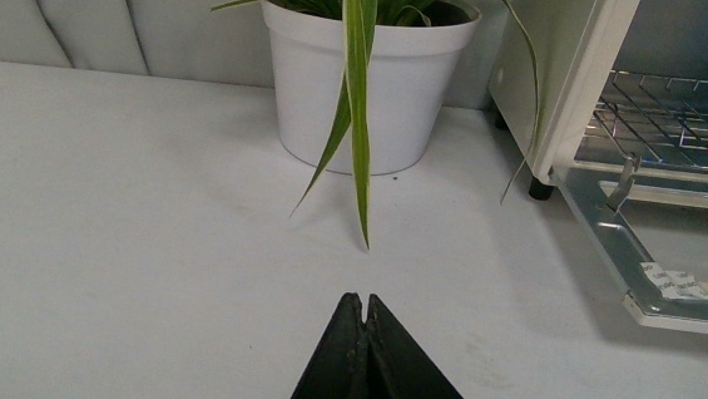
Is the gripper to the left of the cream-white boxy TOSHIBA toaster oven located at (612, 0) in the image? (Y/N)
Y

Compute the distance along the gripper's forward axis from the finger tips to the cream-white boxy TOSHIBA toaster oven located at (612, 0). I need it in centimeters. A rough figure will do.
25 cm forward.

